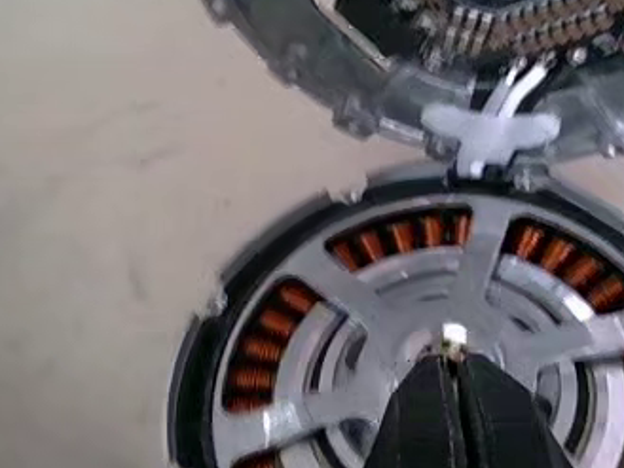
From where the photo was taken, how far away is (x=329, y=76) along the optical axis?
0.416 ft

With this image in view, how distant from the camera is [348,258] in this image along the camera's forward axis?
5.43 inches

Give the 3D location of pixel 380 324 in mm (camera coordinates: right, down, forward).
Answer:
(12, 15, 125)

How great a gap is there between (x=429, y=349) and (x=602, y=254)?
0.115 ft

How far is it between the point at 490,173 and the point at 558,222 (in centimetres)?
1.6

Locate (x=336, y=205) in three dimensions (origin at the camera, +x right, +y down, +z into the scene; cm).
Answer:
(0.5, -0.5, 14.3)

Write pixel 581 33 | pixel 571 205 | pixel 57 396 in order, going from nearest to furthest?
pixel 581 33
pixel 571 205
pixel 57 396

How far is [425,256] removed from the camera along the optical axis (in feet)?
0.44

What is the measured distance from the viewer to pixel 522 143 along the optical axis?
12.8 cm

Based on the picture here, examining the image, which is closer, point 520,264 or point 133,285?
point 520,264

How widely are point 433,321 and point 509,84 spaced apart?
0.04m

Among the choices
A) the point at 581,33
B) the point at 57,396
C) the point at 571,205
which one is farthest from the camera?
the point at 57,396

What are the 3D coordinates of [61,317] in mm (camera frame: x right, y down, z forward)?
(-56, 19, 170)

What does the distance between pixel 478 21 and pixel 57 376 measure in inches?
4.39

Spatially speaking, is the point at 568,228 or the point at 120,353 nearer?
the point at 568,228

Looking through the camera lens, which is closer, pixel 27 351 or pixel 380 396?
pixel 380 396

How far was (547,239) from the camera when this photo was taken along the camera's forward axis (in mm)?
133

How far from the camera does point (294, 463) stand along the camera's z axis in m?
0.12

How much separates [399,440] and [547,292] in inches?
2.39

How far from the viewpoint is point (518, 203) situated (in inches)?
5.30

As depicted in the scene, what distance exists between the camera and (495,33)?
0.12m

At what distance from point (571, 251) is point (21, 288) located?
4.84 inches

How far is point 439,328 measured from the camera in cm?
12.2
